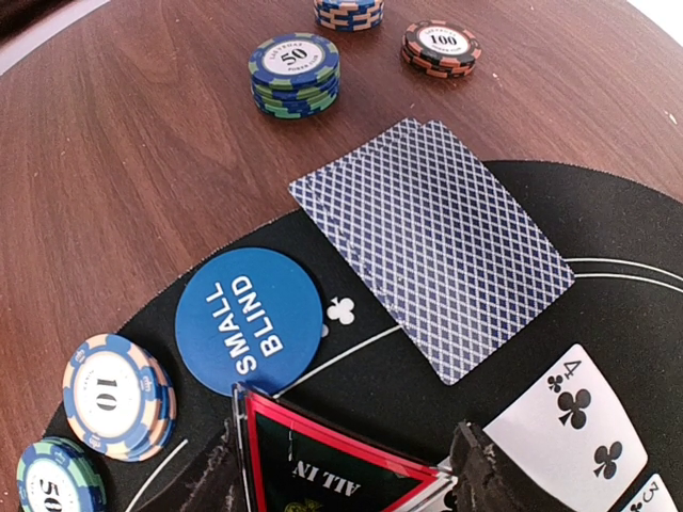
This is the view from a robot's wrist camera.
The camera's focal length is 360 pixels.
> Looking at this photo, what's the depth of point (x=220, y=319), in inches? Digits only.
4.3
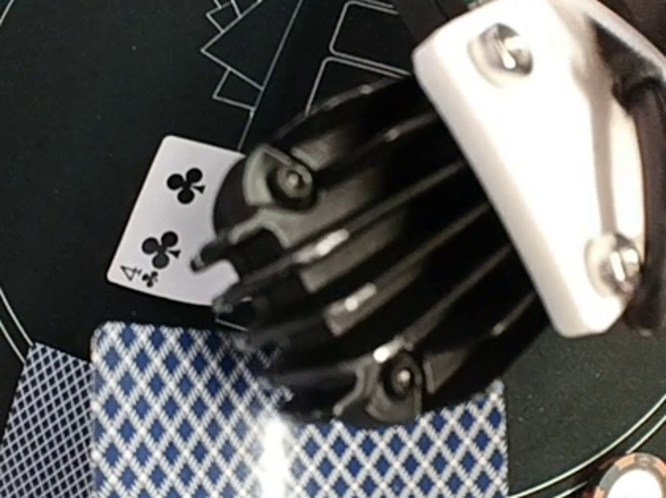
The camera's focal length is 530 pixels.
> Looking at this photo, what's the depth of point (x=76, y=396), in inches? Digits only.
6.6
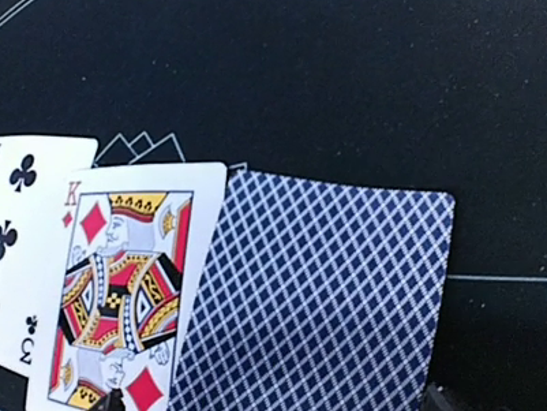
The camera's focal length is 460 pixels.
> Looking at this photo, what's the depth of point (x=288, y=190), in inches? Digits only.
5.0
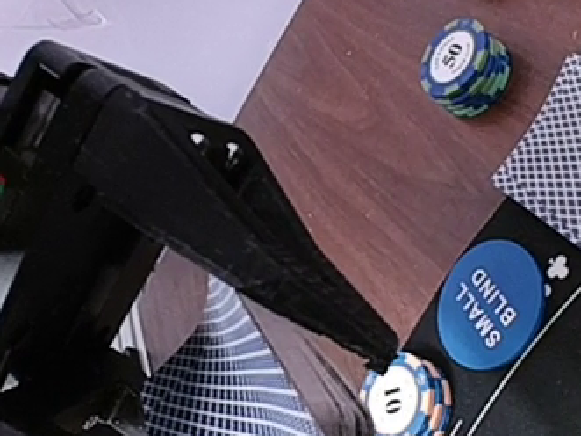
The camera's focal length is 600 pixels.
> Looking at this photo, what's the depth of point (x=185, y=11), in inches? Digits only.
19.0
